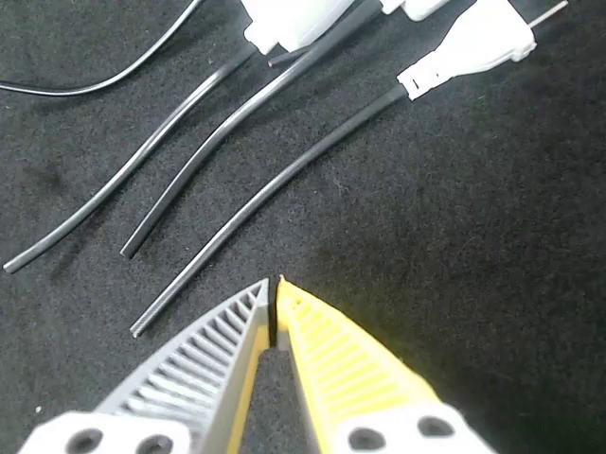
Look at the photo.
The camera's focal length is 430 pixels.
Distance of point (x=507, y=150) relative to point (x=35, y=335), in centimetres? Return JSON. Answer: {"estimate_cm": 18.8}
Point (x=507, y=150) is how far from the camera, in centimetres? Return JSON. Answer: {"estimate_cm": 13.9}
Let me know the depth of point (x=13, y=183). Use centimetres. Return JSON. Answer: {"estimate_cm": 19.0}
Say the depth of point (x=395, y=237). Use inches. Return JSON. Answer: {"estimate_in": 5.6}
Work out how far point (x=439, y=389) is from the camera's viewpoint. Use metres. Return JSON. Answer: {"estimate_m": 0.131}
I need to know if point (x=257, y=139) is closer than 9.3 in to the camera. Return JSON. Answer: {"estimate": true}
